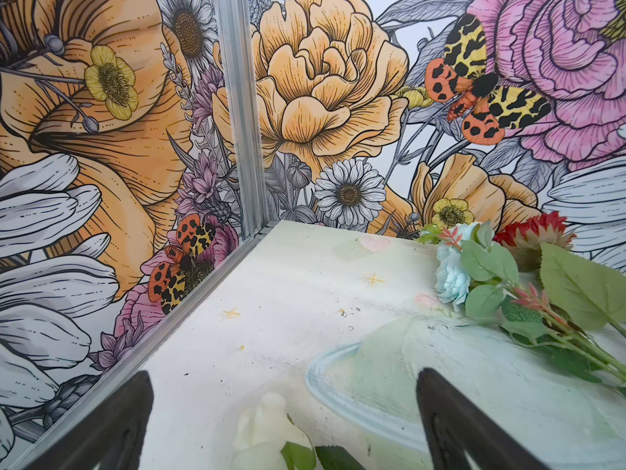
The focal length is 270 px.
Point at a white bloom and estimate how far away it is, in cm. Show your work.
Position in the image: (348, 185)
Edges: (317, 202), (383, 184)
Size in the image = √((383 - 317)² + (202 - 184)²) = 68 px
Actual size ≈ 11.7 cm
Depth = focal length × actual size / size in the image = 270 × 11.7 / 68 = 46.5 cm
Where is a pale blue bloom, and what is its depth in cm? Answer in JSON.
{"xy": [453, 280], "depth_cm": 29.8}
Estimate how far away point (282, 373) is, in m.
0.26
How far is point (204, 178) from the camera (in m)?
0.44
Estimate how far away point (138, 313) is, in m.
0.36
